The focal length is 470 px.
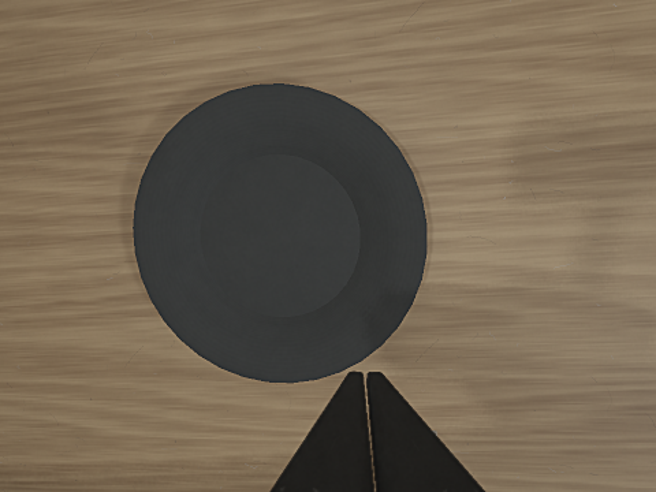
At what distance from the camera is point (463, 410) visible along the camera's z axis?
0.930 ft

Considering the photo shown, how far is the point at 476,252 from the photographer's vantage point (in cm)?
26.9

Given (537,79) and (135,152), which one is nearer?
(537,79)

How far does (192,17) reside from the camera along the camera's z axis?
27.3cm

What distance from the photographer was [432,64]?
10.15 inches

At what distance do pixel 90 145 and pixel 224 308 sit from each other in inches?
5.19

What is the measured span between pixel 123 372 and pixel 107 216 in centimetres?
10.4

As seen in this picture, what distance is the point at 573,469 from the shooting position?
0.915 ft

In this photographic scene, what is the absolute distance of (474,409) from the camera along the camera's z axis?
282 mm

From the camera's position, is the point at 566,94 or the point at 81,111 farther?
the point at 81,111

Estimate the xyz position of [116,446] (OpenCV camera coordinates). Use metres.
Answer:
(-0.145, 0.137, 0.322)

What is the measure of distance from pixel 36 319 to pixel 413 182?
26.4 centimetres

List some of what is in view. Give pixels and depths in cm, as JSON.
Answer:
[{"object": "plate", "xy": [280, 233], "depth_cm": 28.0}]

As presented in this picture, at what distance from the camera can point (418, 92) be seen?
0.856ft

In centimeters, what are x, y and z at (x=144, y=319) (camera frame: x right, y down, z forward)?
(-12.0, 4.8, 30.5)

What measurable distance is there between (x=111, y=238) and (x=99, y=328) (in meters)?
0.062

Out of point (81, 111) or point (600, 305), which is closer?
point (600, 305)

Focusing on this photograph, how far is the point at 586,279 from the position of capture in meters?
0.262
